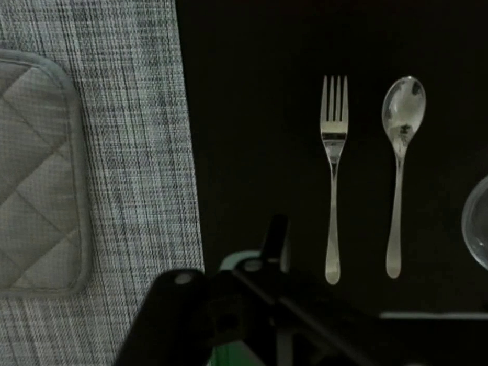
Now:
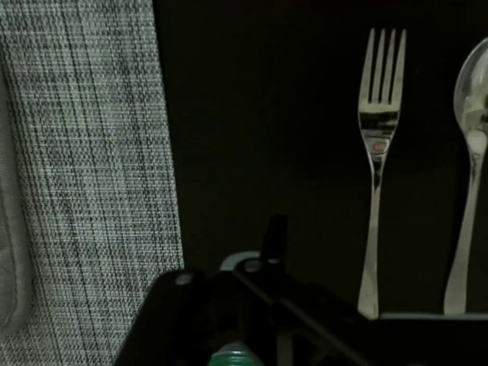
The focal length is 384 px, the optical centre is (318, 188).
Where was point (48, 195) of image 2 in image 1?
[106, 190]
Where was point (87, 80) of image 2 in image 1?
[136, 110]
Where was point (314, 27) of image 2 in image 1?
[288, 74]
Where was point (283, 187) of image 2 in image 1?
[271, 180]
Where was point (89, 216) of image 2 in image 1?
[134, 205]
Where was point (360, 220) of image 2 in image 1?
[324, 202]
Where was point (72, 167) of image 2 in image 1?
[124, 170]
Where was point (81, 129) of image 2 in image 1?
[131, 144]
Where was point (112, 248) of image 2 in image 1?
[150, 227]
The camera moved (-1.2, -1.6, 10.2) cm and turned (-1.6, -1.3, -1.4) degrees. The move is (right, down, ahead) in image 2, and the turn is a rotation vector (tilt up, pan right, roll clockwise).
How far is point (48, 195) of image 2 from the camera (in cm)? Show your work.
In image 1: (106, 190)
Lens distortion: small
Without the rotation = (106, 190) rotated by (1.6, 1.3, 1.4) degrees = (117, 174)
Disparity in x = 117 - 48 = 69 px
Pixels from centre = 117 - 318 = -201 px
Depth = (focal length * move right - pixels from centre * move ahead) / disparity = (384 * (-1.2) - (-201) * 10.2) / 69 = (-460.8 - (-2050.2)) / 69 = 1589.4 / 69 = 23.0 cm
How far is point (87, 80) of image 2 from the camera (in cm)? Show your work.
In image 1: (136, 110)
Lens distortion: small
Without the rotation = (136, 110) rotated by (1.6, 1.3, 1.4) degrees = (148, 95)
Disparity in x = 148 - 87 = 61 px
Pixels from centre = 148 - 318 = -170 px
Depth = (focal length * move right - pixels from centre * move ahead) / disparity = (384 * (-1.2) - (-170) * 10.2) / 61 = (-460.8 - (-1734)) / 61 = 1273.2 / 61 = 20.9 cm
